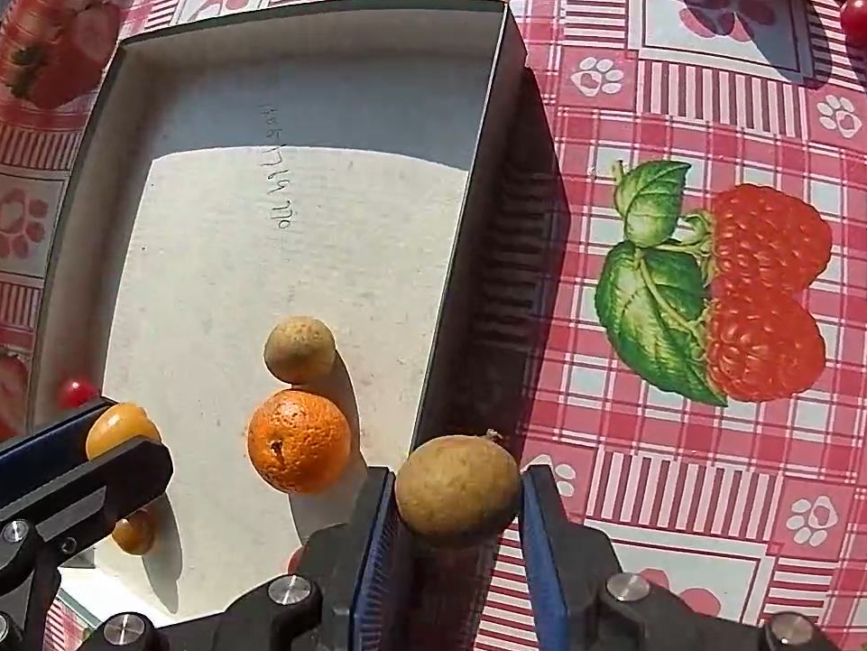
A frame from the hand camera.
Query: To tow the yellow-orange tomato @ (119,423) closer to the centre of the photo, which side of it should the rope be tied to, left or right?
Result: right
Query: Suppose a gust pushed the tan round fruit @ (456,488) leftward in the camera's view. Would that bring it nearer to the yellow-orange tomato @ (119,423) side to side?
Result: yes
